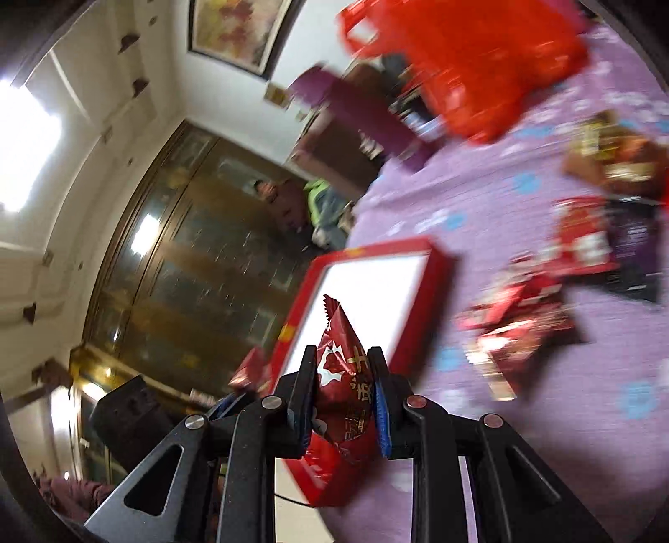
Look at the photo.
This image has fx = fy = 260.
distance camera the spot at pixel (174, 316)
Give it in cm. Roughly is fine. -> Estimated at 260 cm.
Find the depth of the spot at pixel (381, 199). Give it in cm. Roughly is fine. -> About 35 cm.
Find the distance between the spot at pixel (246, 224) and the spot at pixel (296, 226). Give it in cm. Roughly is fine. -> Somewhere around 94 cm.
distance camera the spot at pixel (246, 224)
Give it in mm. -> Somewhere near 2955 mm.
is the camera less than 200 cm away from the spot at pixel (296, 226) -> No.
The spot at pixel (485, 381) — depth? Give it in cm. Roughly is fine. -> Close to 14 cm.
